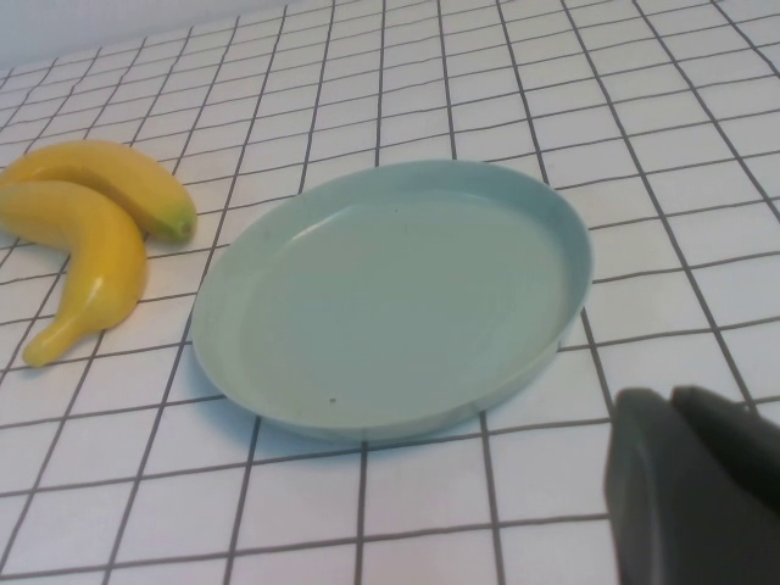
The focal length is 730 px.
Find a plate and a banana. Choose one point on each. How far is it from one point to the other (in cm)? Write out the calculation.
Plate: at (402, 295), depth ≈ 34.4 cm
Banana: at (66, 216), depth ≈ 40.7 cm
Gap in the image plane ≈ 18.9 cm
Depth gap = 40.7 - 34.4 = 6.3 cm
Straight-line distance = √(gap in the image plane² + depth gap²) = √(18.9² + 6.3²) = 19.9 cm
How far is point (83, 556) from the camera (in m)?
0.274
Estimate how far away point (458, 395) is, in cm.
29.0
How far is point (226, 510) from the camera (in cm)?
27.7
